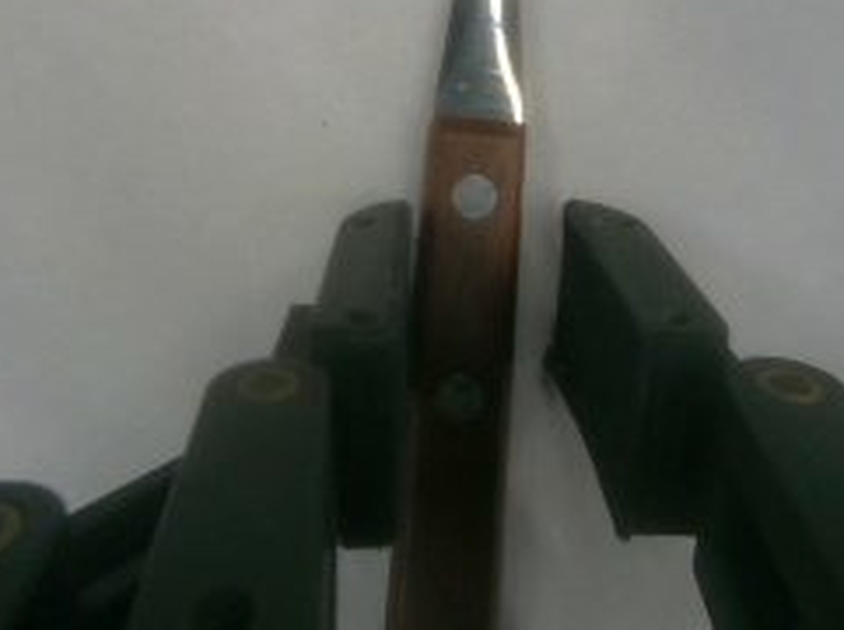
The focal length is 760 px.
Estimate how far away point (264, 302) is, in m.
0.11
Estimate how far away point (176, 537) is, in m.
0.05
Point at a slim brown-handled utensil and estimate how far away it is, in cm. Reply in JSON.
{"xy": [450, 544], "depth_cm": 8.5}
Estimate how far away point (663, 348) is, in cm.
6.8
